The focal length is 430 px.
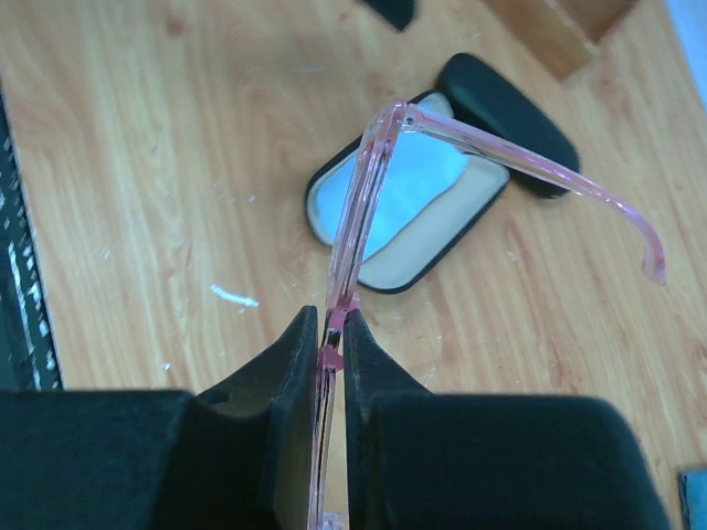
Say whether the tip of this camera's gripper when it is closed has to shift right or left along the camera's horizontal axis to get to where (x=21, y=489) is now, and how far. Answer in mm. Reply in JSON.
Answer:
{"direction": "left", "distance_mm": 16}

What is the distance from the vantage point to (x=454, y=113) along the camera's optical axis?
36.7 cm

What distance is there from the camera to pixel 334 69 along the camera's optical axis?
0.361m

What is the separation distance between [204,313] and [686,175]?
54.0 cm

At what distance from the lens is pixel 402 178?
13.55 inches

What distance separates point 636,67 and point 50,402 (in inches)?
24.82

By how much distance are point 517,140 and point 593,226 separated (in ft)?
0.439

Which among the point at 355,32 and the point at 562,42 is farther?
the point at 562,42

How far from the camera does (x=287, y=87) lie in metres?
0.343

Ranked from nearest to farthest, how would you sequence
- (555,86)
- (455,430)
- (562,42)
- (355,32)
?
(455,430) < (355,32) < (562,42) < (555,86)

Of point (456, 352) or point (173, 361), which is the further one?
point (456, 352)

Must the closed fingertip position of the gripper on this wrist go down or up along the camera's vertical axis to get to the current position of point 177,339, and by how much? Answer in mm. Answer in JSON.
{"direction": "down", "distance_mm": 31}

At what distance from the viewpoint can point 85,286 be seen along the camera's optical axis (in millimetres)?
270

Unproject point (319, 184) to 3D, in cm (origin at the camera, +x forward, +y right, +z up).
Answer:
(29.2, -2.1, 5.2)

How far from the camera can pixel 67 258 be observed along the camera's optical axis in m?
0.269

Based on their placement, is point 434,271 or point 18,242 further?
point 434,271

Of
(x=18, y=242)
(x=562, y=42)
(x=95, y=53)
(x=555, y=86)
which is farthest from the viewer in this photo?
(x=555, y=86)

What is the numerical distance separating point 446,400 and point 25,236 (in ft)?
1.028

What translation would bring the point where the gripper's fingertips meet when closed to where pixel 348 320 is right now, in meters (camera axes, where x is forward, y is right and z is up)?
(-0.020, 0.006, 0.002)

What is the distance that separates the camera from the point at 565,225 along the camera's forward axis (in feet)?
1.351

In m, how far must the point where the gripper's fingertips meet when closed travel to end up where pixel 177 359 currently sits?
0.174

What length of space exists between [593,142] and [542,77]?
8.7 cm

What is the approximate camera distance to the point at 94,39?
0.301 metres

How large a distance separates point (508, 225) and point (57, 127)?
1.179 ft

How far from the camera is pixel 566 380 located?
0.378 metres

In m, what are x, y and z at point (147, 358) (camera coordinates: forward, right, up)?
(0.274, -0.130, -0.062)

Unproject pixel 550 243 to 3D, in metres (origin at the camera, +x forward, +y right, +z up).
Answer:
(0.402, 0.188, 0.018)
